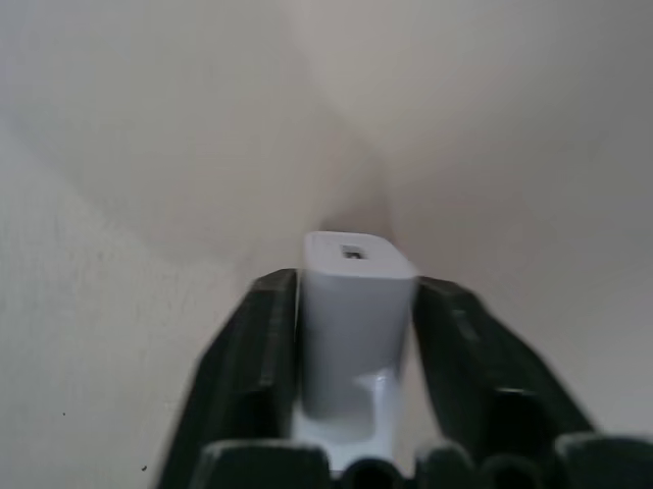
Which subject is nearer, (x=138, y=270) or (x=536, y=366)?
(x=536, y=366)

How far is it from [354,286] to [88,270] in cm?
8.1

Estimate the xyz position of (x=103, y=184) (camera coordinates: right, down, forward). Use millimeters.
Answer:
(-59, -16, 109)

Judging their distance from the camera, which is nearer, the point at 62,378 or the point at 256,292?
the point at 256,292

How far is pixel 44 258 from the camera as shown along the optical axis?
0.114 m

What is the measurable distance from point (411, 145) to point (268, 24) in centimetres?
4.7

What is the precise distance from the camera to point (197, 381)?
0.064 metres

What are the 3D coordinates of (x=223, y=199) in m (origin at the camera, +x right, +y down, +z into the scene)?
(-0.026, -0.012, 0.110)

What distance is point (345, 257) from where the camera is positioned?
0.092 meters

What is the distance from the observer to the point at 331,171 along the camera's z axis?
109 millimetres

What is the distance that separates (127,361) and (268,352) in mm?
76

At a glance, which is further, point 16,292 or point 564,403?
point 16,292

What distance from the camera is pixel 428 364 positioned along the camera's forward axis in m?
0.084

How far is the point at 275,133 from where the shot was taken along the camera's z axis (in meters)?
0.105

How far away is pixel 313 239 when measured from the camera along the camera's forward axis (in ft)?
0.318

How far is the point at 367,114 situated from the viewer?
106mm

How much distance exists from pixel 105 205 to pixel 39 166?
0.020 metres

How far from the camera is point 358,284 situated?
81 millimetres

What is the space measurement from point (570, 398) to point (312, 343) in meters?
0.047

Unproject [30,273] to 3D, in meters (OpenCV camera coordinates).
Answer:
(-0.084, 0.008, 0.115)

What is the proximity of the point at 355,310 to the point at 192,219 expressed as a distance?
0.055 meters
